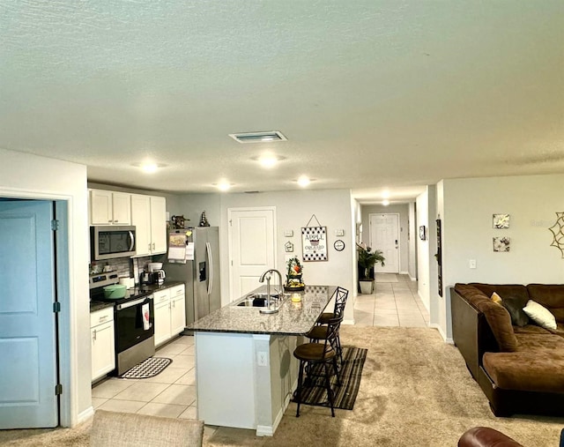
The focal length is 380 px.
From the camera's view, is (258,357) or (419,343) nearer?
(258,357)

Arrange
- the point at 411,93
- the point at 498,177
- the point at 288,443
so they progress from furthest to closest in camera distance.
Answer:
the point at 498,177, the point at 288,443, the point at 411,93

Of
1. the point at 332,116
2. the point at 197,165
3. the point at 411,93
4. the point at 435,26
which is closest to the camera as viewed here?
the point at 435,26

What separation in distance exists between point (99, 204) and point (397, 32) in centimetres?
422

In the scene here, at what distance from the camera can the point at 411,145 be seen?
118 inches

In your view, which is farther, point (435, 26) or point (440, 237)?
point (440, 237)

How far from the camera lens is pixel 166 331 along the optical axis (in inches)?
220

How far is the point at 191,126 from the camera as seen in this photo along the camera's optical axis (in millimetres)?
2316

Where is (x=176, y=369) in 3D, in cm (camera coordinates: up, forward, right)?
(-180, 472, -130)

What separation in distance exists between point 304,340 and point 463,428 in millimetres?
1859

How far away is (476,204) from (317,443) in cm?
386

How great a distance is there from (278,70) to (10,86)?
1150 mm

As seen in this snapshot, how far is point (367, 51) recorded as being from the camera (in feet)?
4.46

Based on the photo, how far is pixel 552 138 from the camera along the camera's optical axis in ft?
9.51

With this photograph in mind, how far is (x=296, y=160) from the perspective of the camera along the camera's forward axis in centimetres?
362

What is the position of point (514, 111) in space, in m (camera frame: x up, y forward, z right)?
(0.63, 2.16, 1.31)

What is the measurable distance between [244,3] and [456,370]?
461cm

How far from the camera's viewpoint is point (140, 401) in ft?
12.7

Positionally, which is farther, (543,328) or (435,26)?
(543,328)

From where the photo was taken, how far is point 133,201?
529 centimetres

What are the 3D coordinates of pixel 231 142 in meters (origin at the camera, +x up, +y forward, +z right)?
(0.58, 2.76, -0.36)

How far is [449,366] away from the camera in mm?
4574

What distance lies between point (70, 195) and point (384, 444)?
3.36 meters
